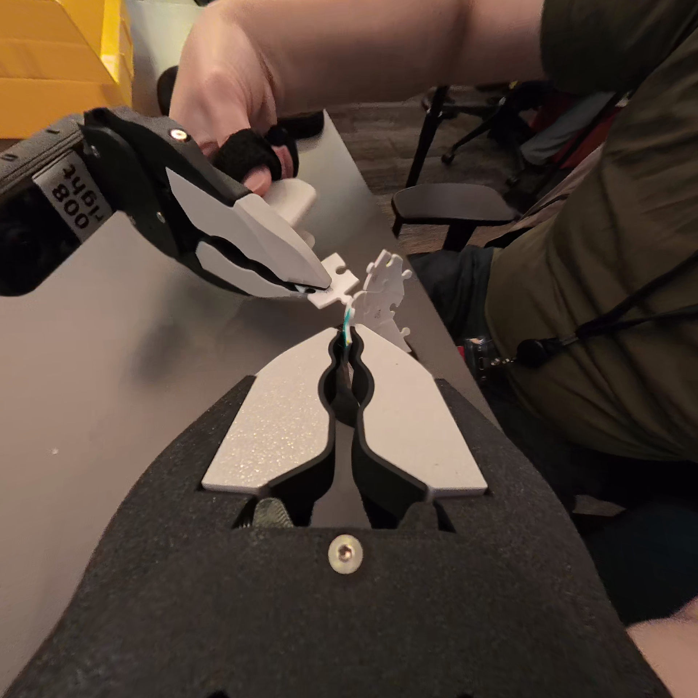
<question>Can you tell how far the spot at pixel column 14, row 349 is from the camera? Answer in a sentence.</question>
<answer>The camera sees the spot at pixel column 14, row 349 at a depth of 19.7 cm.</answer>
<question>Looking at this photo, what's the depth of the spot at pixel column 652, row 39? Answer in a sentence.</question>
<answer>The spot at pixel column 652, row 39 lies at roughly 23.1 cm from the camera.</answer>
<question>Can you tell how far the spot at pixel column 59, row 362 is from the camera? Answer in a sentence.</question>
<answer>In camera coordinates, the spot at pixel column 59, row 362 has a depth of 19.8 cm.</answer>
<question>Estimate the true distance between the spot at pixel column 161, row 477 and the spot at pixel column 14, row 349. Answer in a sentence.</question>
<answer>Measured point to point, the spot at pixel column 161, row 477 and the spot at pixel column 14, row 349 are 22.8 cm apart.</answer>
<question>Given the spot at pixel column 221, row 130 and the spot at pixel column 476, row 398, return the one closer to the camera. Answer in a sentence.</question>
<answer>Measured from the camera, the closer of the spot at pixel column 221, row 130 and the spot at pixel column 476, row 398 is the spot at pixel column 221, row 130.</answer>
